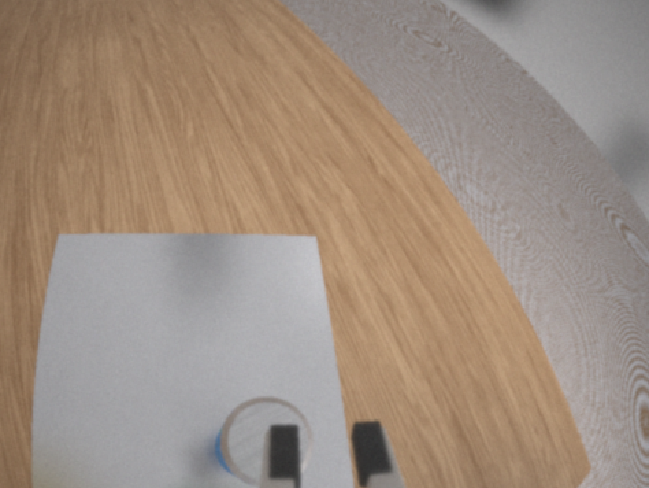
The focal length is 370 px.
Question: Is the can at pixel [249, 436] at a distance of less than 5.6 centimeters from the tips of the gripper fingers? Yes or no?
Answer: no

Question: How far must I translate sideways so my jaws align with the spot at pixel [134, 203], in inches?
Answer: left by 7.2 inches

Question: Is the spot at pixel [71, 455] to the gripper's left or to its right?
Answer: left

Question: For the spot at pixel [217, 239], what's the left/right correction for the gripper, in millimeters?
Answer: left by 82 millimeters

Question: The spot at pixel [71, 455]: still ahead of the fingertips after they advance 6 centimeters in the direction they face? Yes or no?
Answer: yes

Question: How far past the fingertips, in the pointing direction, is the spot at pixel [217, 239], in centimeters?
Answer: ~31.6 centimeters

